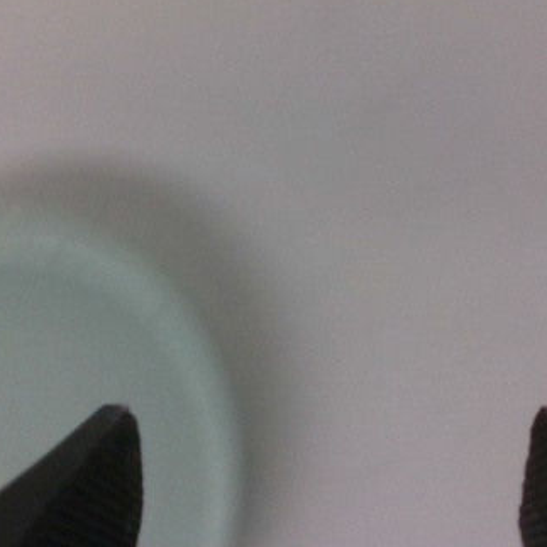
The forward offset of the mint green bowl at pixel (4, 393) from the gripper's fingertips along the gripper's axis is 5.8 inches.
From the hand's current position, the mint green bowl at pixel (4, 393) is to the left.
